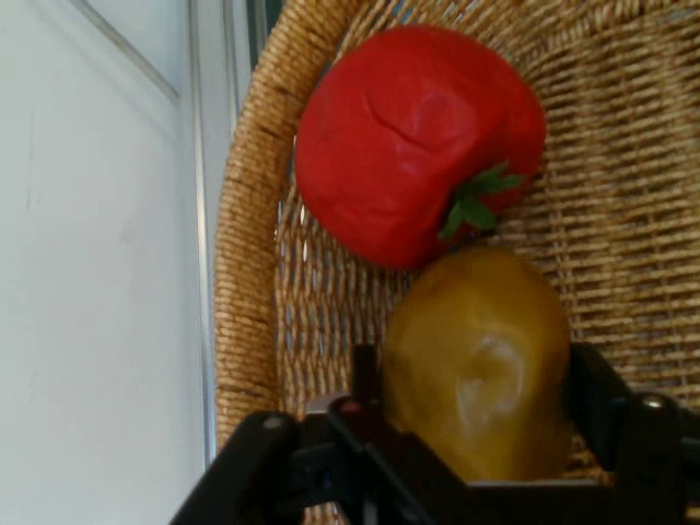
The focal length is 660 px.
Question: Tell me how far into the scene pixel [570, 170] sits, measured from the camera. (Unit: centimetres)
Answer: Roughly 23.2 centimetres.

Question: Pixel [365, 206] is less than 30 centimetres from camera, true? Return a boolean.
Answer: True

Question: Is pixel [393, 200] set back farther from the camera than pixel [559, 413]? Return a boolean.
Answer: True

